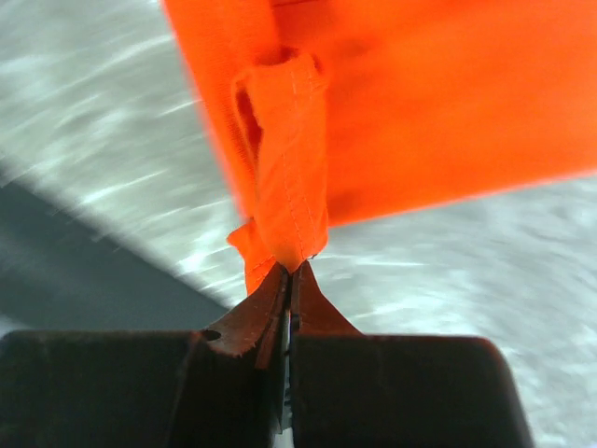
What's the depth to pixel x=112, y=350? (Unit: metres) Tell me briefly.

From the lens, pixel x=112, y=350 is about 0.033 metres away.

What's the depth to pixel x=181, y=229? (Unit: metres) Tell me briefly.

From the lens, pixel x=181, y=229 is about 0.213 metres away.

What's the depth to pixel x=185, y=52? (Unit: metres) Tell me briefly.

From the lens, pixel x=185, y=52 is about 0.156 metres away.

